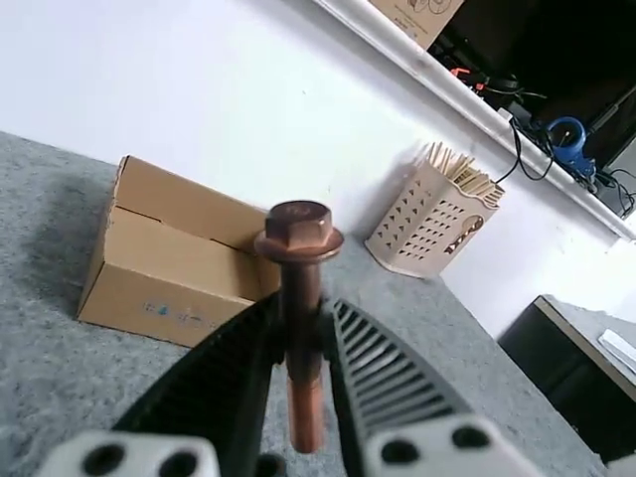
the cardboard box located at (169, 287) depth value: 27.7 centimetres
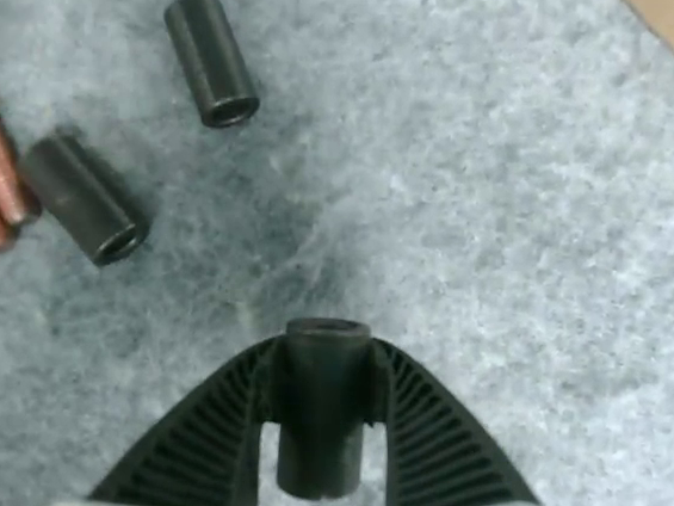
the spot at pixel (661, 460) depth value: 15.6 centimetres
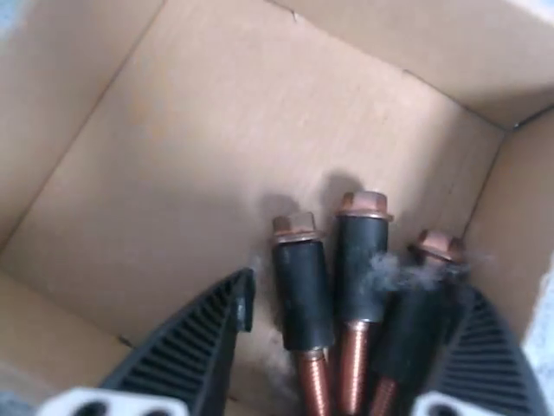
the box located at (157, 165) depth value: 14.2 centimetres
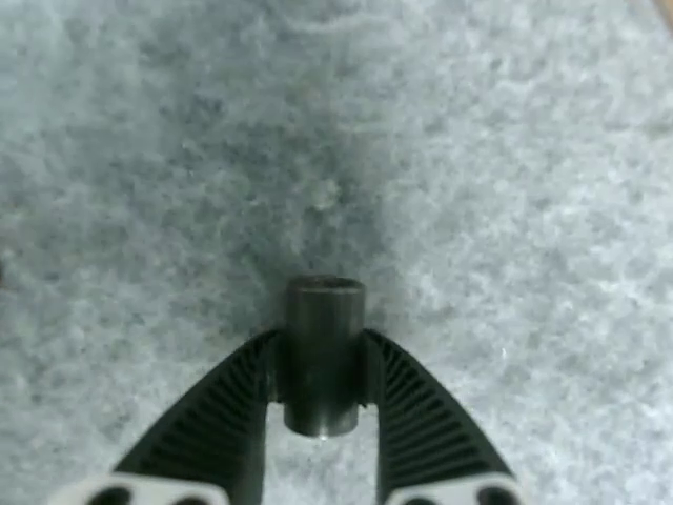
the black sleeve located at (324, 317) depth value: 10.8 centimetres
